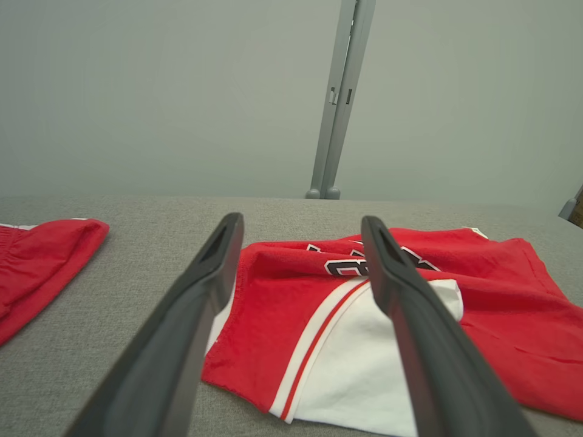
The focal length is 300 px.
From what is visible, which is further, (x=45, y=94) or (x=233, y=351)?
(x=45, y=94)

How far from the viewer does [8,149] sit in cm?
50.1

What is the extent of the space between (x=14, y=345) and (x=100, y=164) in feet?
1.458

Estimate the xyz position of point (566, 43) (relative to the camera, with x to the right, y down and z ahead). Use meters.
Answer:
(0.663, -0.423, 0.662)

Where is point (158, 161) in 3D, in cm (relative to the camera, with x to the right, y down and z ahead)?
(-26.6, -11.5, 58.8)

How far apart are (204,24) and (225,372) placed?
1.730ft

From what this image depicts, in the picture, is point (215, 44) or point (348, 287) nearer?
point (348, 287)

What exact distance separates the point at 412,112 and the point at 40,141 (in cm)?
76.5

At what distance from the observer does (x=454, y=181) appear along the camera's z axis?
2.687 feet

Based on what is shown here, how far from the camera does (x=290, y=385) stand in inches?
7.48

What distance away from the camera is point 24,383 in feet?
0.583

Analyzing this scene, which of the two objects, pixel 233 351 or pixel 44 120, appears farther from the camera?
pixel 44 120

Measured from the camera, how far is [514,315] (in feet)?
0.867

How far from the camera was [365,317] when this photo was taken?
8.47 inches

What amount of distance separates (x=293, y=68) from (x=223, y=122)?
17.3 centimetres

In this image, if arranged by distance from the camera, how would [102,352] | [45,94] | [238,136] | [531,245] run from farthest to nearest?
[238,136] → [45,94] → [531,245] → [102,352]

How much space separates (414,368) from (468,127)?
32.90 inches

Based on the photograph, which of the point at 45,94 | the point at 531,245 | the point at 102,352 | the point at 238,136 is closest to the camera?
the point at 102,352

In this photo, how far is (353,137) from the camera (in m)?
0.702

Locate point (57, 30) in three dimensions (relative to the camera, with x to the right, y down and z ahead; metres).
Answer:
(-0.349, -0.281, 0.417)

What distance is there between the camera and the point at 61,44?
42.9cm

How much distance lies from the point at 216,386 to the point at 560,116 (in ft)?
3.385

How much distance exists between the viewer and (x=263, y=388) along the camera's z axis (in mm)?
187
